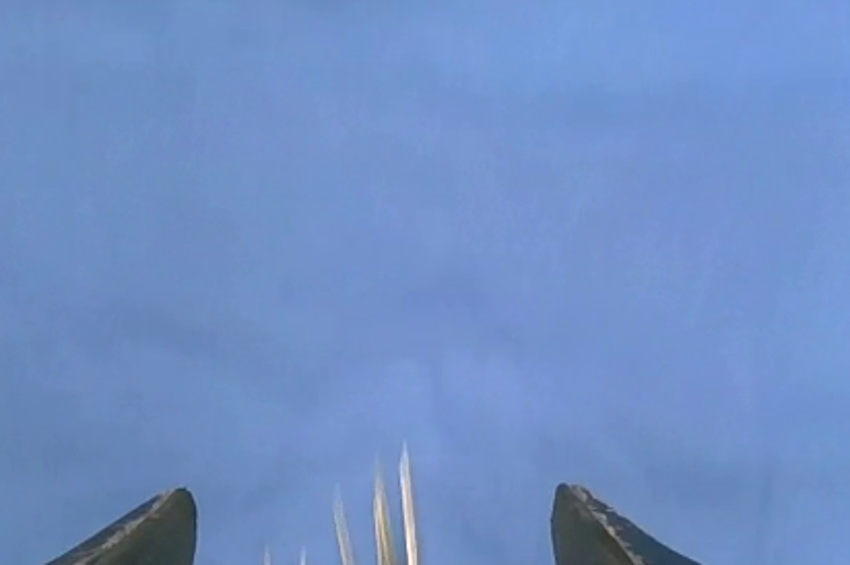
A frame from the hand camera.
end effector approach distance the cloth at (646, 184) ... 205 millimetres
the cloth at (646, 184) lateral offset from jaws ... 107 millimetres right
